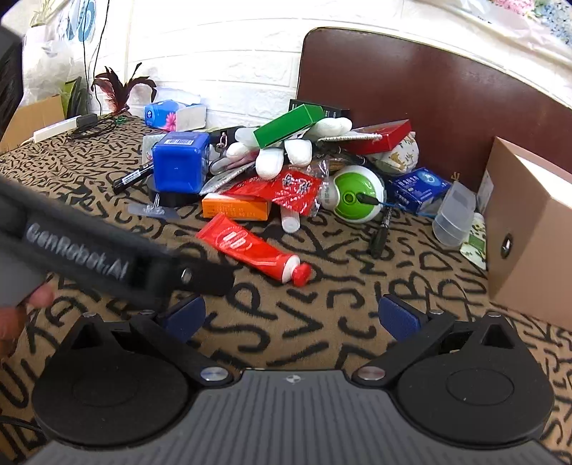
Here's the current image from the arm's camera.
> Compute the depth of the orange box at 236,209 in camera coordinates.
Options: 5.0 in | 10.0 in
10.0 in
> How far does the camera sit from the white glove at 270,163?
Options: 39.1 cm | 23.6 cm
23.6 cm
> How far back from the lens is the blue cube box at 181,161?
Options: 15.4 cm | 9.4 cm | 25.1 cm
25.1 cm
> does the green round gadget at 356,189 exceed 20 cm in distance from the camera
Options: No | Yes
Yes
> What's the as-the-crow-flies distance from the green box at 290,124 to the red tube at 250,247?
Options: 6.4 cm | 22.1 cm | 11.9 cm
11.9 cm
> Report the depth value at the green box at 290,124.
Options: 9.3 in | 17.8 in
9.3 in
